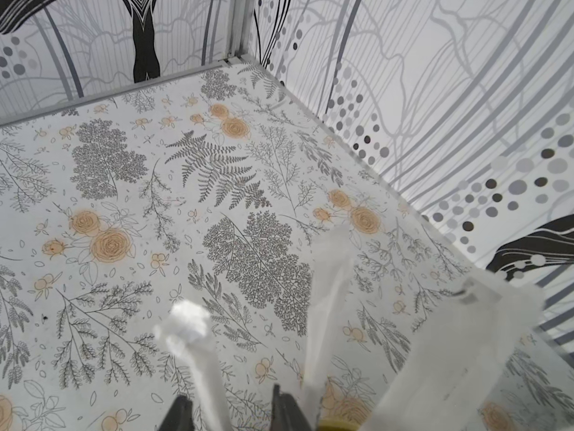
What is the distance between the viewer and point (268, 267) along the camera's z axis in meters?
0.342

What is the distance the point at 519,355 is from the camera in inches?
14.47

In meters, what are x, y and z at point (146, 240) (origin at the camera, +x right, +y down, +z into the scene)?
(-0.152, 0.025, 0.317)

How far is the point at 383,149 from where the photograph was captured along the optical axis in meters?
0.489

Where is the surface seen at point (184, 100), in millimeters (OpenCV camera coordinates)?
(-157, -161, 462)

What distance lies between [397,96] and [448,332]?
1.299 ft

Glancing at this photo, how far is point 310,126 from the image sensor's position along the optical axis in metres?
0.502

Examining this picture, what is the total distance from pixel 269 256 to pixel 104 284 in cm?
17.3

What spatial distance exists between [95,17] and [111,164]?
0.220 m

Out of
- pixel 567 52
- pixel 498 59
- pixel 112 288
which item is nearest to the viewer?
pixel 112 288

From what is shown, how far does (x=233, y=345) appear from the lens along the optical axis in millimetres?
284

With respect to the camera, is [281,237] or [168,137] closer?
[281,237]

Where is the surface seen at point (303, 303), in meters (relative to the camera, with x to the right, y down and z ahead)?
(0.015, 0.086, 0.329)

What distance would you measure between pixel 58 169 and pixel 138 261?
0.154 meters

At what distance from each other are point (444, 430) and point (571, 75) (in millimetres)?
348

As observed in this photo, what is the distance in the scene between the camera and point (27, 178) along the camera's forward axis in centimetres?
31.6

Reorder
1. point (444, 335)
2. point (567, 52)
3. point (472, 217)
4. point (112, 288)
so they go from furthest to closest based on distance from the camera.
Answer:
point (472, 217) → point (567, 52) → point (112, 288) → point (444, 335)

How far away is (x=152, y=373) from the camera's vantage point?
9.81 inches

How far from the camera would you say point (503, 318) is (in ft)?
0.337

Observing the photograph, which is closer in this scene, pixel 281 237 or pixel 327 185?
pixel 281 237

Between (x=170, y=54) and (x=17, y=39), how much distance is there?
0.230m

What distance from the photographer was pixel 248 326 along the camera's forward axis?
0.979 feet

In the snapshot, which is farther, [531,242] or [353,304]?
[531,242]
